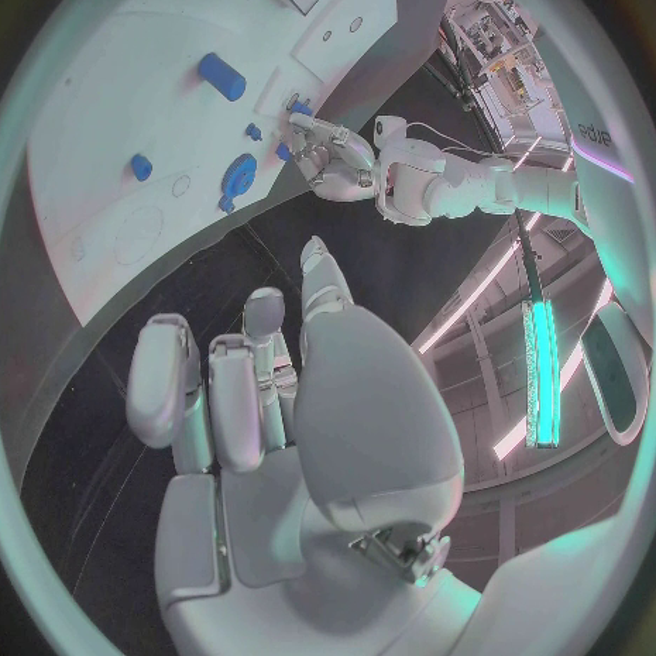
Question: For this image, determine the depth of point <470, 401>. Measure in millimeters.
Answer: Approx. 2336 millimeters.

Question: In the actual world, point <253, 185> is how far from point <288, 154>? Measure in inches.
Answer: Approx. 3.1 inches.

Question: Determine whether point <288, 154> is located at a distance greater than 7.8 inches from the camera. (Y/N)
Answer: Y.

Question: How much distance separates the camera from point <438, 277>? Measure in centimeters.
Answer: Approx. 118.6 centimeters.

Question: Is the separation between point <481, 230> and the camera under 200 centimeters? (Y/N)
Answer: Y.

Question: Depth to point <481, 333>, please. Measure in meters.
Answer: Approx. 2.159 meters.

